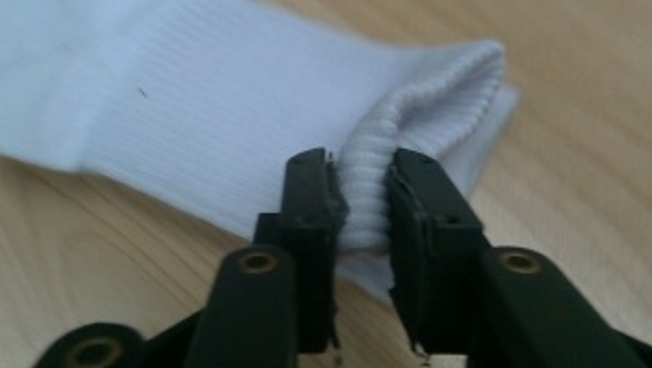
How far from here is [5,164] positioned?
14.8cm

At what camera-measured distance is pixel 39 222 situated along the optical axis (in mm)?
143

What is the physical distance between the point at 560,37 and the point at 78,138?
15.6 centimetres

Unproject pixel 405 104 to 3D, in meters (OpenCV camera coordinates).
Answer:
(0.020, -0.020, 0.116)

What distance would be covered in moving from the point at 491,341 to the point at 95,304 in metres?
0.111

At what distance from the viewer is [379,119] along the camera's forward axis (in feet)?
0.360

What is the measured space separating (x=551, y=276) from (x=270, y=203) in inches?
2.90

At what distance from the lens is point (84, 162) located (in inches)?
5.41

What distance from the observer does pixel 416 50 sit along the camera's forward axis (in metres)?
0.149

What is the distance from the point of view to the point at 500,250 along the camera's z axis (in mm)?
76

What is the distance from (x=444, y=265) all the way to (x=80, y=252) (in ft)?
0.365

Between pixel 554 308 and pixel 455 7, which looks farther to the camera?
pixel 455 7

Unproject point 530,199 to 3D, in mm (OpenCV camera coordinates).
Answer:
(58, 4, 133)

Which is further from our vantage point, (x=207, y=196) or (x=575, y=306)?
(x=207, y=196)

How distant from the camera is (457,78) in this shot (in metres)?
0.122

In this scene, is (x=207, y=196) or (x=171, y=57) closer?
(x=207, y=196)

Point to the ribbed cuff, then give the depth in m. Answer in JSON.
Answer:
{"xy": [369, 194], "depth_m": 0.098}

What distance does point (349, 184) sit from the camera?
0.100 m
